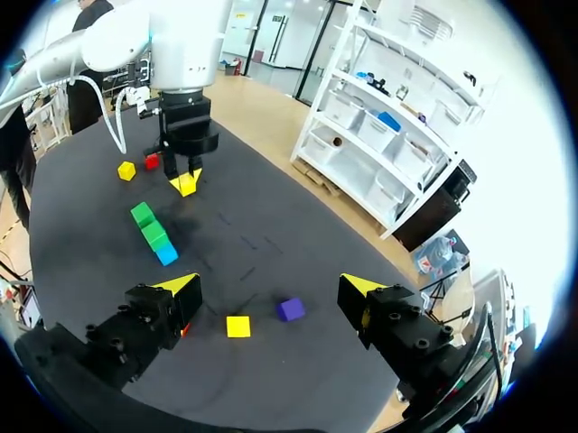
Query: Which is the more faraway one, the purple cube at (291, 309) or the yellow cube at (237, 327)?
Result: purple cube
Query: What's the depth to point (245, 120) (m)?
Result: 2.116
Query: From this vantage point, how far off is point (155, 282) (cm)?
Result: 24.2
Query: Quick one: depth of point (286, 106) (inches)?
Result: 108.2
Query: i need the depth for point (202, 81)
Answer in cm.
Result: 19.1
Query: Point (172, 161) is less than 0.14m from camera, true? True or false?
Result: False
